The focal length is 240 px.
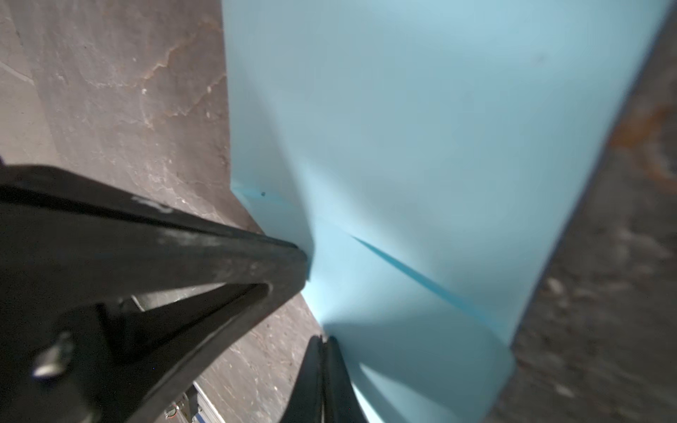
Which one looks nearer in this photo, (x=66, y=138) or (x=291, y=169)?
(x=291, y=169)

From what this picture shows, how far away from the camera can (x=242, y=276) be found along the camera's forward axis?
0.071 meters

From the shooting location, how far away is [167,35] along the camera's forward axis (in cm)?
10.3

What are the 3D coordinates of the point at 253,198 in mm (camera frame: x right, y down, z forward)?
(-30, -5, 99)

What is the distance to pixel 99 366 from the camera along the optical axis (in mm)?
62

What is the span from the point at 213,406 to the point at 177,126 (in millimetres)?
254

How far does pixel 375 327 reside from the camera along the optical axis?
80mm

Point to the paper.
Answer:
(439,146)

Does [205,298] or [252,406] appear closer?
[205,298]

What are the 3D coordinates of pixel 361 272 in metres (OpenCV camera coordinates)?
(0.012, 0.019, 0.078)

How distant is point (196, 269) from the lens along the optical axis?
2.39 inches

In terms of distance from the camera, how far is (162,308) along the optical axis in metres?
0.087

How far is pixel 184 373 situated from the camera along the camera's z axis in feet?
0.229

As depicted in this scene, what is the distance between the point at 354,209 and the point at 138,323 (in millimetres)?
85

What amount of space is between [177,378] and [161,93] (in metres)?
0.120

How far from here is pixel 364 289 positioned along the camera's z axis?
7.9cm

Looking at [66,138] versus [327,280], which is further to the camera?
[66,138]

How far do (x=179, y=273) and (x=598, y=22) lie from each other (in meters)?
0.091
